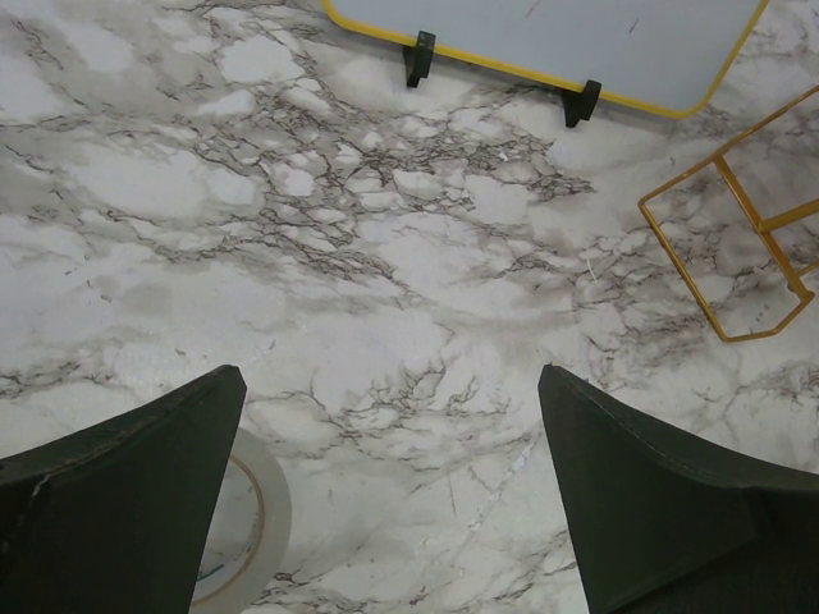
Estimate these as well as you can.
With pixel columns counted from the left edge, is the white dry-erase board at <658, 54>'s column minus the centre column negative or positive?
positive
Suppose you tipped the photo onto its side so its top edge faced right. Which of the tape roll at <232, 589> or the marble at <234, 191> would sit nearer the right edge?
the marble
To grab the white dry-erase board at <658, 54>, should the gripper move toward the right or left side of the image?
right
